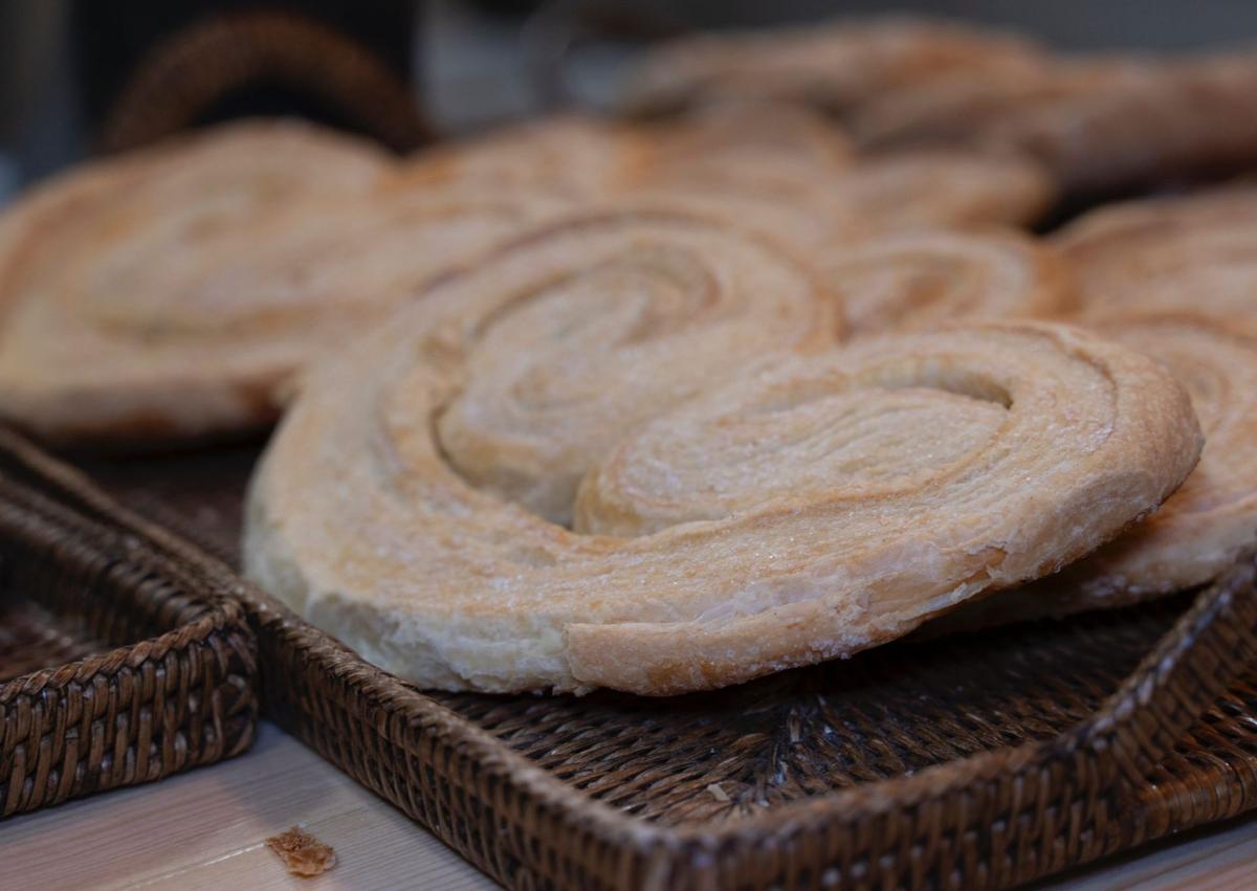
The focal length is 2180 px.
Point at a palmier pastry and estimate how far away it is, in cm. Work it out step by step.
Position in the image: (681, 471)
Edges: (251, 494), (1194, 433)
Span in the image = sqrt((1194 - 251)**2 + (494 - 433)**2) = 945 px
Real span ~ 13.7 cm
Distance from the camera = focal length * real span / span in the image = 2180 * 13.7 / 945 = 31.6 cm
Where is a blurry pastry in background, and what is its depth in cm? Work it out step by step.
Position in the image: (821, 61)
Edges: (633, 80), (1036, 45)
Span in the image = sqrt((1036 - 633)**2 + (80 - 45)**2) = 405 px
Real span ~ 10.1 cm
Distance from the camera = focal length * real span / span in the image = 2180 * 10.1 / 405 = 54.4 cm
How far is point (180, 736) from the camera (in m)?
0.307
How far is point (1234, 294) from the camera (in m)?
0.363
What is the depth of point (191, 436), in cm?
39.6
